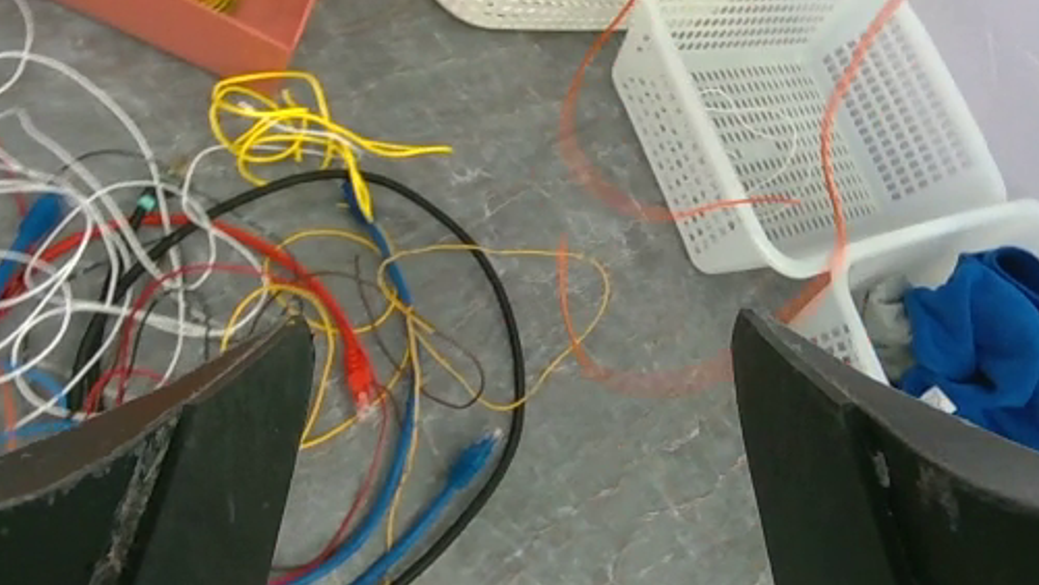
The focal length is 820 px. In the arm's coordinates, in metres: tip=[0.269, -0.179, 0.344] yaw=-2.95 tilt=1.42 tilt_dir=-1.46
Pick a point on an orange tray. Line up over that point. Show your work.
Orange tray: pixel (249, 36)
Going straight down, the gripper lands at: (221, 570)
Error right in the picture ~ -0.045 m (measured in the arm's xy plane; from this camera angle, the point appears right of the landing spot)
Error up in the picture ~ 0.283 m
Picture right, in the arm's axes = (cos(yaw), sin(yaw)) = (cos(-2.95), sin(-2.95)) = (-0.982, -0.190)
Picture up, in the arm's axes = (-sin(yaw), cos(yaw)) = (0.190, -0.982)
Move = error right * picture right + error up * picture up = -0.045 * (-0.982, -0.190) + 0.283 * (0.190, -0.982) = (0.098, -0.269) m
Target = tip + move = (0.269, -0.179) + (0.098, -0.269) = (0.367, -0.448) m
Length of the move = sqrt(0.098**2 + (-0.269)**2) = 0.286 m
Lined up before the move (within 0.02 m)? 0.286 >= 0.02, so no
